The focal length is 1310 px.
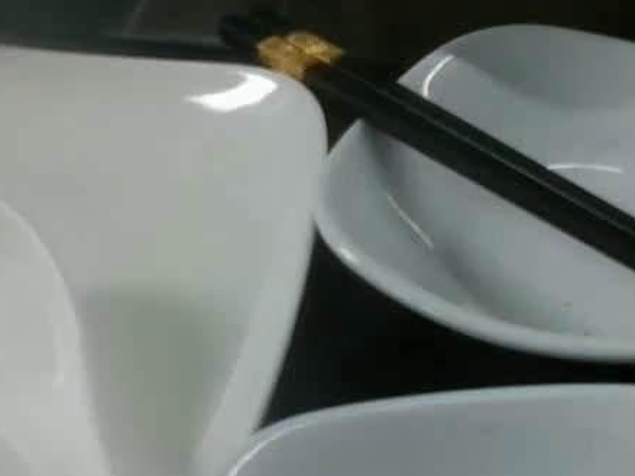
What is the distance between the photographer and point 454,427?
10.45 inches

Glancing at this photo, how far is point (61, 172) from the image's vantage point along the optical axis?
1.189ft

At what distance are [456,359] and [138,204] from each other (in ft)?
0.32

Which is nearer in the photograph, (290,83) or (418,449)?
(418,449)

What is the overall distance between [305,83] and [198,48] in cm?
6.4

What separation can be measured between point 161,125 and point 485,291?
10.4 cm

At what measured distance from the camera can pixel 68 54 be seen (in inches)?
15.38

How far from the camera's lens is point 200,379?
29.6 centimetres

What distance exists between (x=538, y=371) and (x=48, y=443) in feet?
0.36

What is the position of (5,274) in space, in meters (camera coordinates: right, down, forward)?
(-0.074, 0.009, 0.318)

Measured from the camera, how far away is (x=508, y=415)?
26.5 cm

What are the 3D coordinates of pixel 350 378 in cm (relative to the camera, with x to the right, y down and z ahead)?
(0.8, 3.3, 30.9)

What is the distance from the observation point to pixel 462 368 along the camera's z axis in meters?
0.31

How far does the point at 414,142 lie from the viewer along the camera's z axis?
0.34 m

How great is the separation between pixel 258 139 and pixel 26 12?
11.5 cm

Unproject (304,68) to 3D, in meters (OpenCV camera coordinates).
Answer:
(-0.003, -0.046, 0.362)

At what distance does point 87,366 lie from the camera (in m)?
0.28

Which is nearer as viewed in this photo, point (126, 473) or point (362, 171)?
point (126, 473)

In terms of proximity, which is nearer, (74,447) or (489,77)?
(74,447)

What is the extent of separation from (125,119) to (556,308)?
0.437ft

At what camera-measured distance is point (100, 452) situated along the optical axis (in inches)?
10.43
